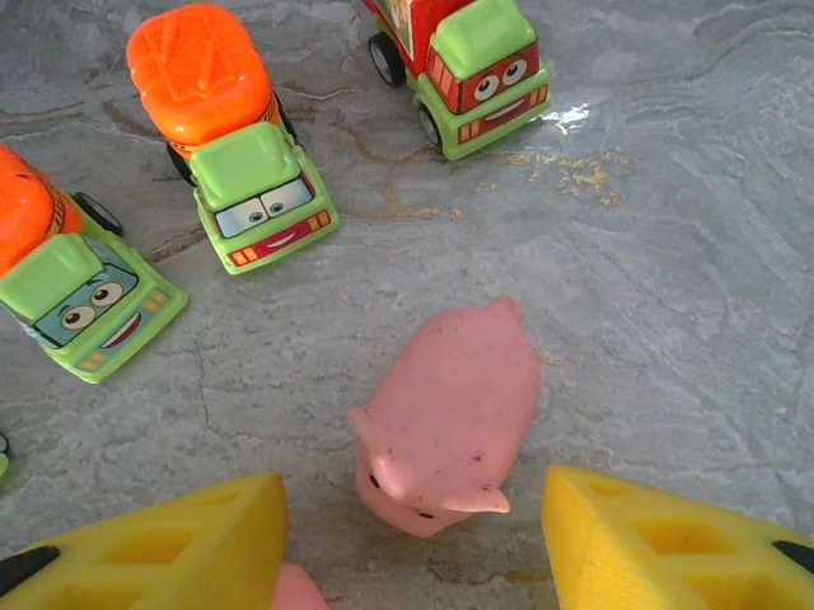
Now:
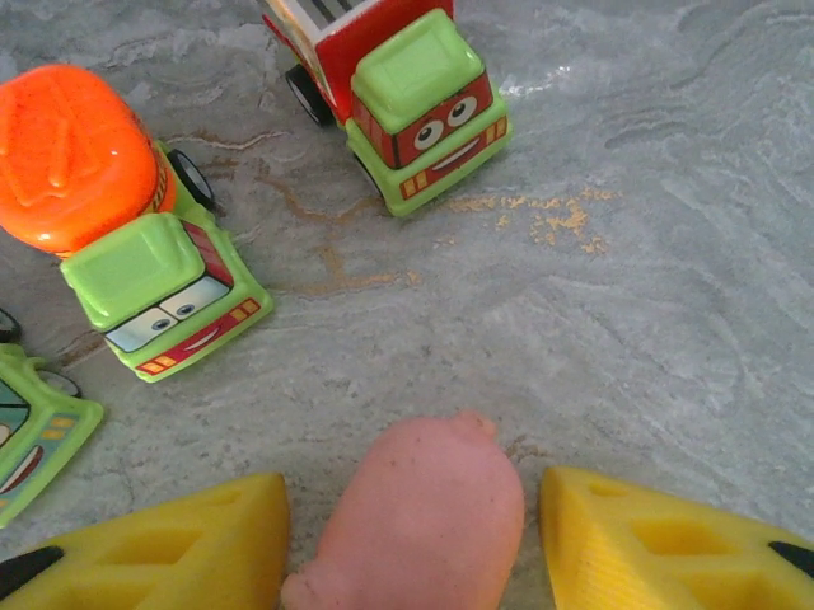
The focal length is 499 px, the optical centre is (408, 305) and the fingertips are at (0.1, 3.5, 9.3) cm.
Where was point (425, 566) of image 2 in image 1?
[461, 408]
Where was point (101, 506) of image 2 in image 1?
[174, 379]
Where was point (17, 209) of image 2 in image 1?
[168, 103]
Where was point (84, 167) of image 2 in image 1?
[223, 77]
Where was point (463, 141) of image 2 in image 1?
[512, 99]
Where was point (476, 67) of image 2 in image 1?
[530, 35]
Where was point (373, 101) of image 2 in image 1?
[448, 52]
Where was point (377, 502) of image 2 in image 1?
[424, 359]
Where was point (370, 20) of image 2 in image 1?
out of view
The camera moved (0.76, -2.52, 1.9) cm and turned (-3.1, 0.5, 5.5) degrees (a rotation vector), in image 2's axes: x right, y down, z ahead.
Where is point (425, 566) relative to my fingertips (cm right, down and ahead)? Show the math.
Same point in image 1: (461, 408)
Lens distortion: small
Corrected for the turn = (461, 408) rotated by (3.1, -0.5, -5.5) degrees = (464, 375)
Disparity in y = 375 - 566 = -191 px
Pixels from centre = 375 - 305 = 70 px
Depth = (focal length × move down - pixels from centre × move ahead) / disparity = (499 × (-2.52) - 70 × 1.9) / (-191) = (-1257.48 - 133) / (-191) = -1390.48 / (-191) = 7.3 cm
Right of the camera = (x - centre x) × depth / focal length = (425 - 408) × 7.3 / 499 = 0.2 cm
Down from the camera = (y - centre y) × depth / focal length = (566 - 305) × 7.3 / 499 = 3.8 cm
From the fingertips = (right, down, depth) - fingertips = (0.2, 3.8, 7.3) - (0.1, 3.5, 9.3) = (0.1, 0.3, -2.0) cm
Between the fingers? yes
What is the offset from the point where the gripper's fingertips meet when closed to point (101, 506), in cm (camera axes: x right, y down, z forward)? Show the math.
Same point in image 1: (174, 379)
Lens distortion: small
Corrected for the turn = (174, 379) rotated by (3.1, -0.5, -5.5) degrees = (177, 374)
Disparity in y = 374 - 506 = -132 px
Pixels from centre = 374 - 305 = 69 px
Depth = (focal length × move down - pixels from centre × move ahead) / disparity = (499 × (-2.52) - 69 × 1.9) / (-132) = (-1257.48 - 131.1) / (-132) = -1388.58 / (-132) = 10.5 cm
Right of the camera ≈ -6.6 cm
Down from the camera ≈ 4.3 cm
From the fingertips = (right, down, depth) - fingertips = (-6.6, 4.3, 10.5) - (0.1, 3.5, 9.3) = (-6.7, 0.8, 1.2) cm
Between the fingers? no
